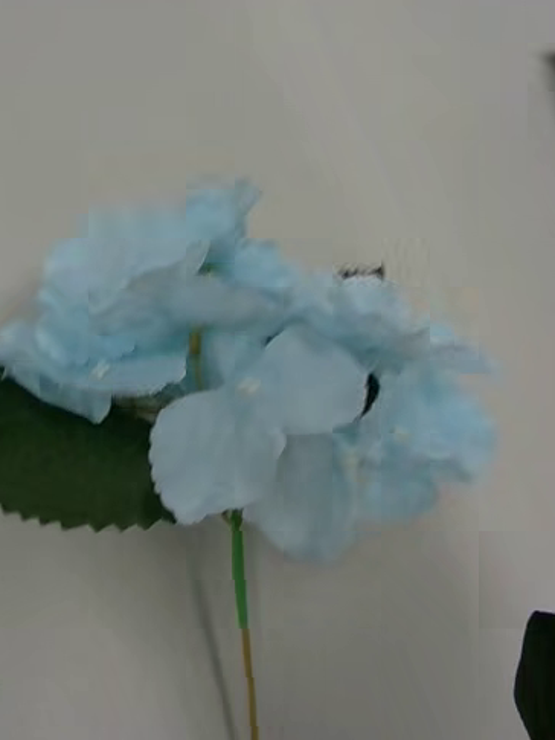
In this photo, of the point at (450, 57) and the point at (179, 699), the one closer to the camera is the point at (179, 699).
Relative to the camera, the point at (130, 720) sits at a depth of 0.228 m.
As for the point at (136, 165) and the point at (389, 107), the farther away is the point at (389, 107).
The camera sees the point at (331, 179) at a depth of 0.305 m.
